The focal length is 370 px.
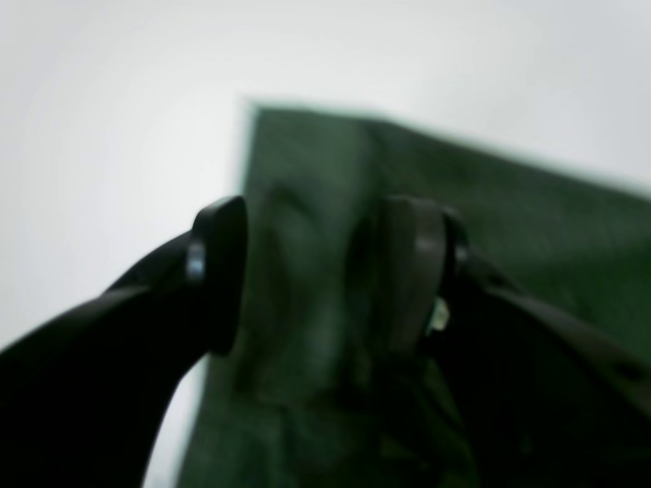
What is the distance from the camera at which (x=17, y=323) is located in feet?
0.48

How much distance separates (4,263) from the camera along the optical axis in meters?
0.15

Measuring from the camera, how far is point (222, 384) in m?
0.12

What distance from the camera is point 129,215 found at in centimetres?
14.9

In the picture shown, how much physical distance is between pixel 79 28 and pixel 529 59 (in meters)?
0.19

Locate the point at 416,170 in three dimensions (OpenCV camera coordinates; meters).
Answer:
(0.034, -0.028, 0.139)

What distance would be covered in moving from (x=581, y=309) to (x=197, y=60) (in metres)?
0.18

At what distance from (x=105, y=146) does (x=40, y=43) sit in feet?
0.17

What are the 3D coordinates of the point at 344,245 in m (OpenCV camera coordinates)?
(0.007, 0.000, 0.132)

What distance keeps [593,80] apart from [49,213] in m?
0.23

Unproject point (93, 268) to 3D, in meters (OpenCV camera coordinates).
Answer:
(-0.093, 0.010, 0.147)

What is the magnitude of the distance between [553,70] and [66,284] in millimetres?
217

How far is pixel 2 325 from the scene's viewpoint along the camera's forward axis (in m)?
0.14

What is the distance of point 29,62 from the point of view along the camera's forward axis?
153 millimetres

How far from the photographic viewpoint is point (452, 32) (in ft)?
0.50

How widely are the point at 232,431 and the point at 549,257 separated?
12.7 centimetres

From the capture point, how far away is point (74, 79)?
0.15 meters

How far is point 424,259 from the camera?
0.08m
